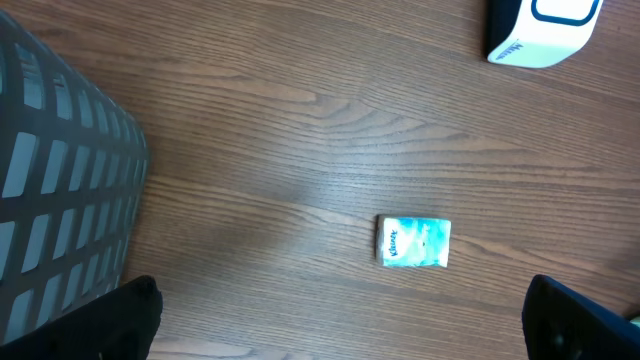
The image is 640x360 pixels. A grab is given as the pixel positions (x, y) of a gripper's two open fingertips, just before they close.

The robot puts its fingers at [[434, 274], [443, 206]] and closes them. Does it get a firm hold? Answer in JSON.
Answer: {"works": true}

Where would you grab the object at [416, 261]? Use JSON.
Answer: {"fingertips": [[406, 269], [409, 206]]}

